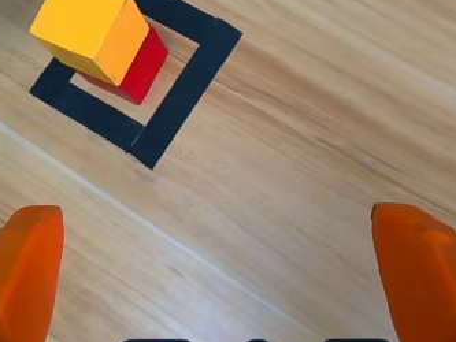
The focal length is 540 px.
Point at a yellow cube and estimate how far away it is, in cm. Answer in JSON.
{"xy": [92, 25], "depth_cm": 26.3}
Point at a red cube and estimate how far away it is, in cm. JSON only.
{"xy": [149, 59], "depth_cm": 31.7}
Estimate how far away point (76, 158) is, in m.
0.342
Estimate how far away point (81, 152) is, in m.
0.342
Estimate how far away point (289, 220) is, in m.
0.312
